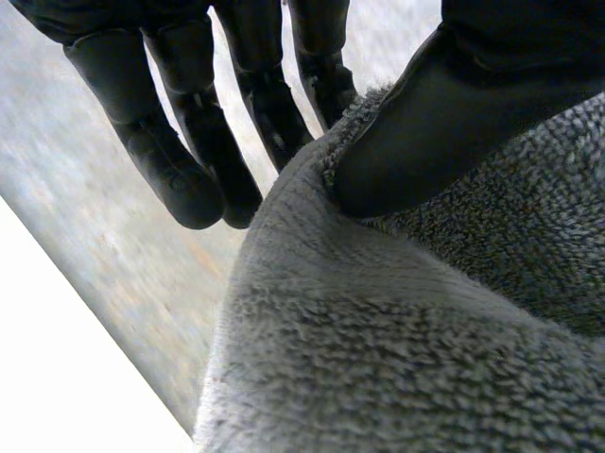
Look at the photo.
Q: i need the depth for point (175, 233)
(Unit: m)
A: Point (175, 233) sits about 0.721m away.
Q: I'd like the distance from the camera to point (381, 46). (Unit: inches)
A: 33.5in.
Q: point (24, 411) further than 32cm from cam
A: yes
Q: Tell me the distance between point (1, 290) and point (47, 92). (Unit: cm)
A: It's about 37.7cm.
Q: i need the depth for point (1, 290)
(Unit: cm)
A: Depth: 64.7cm.
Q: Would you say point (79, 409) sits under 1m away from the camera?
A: yes
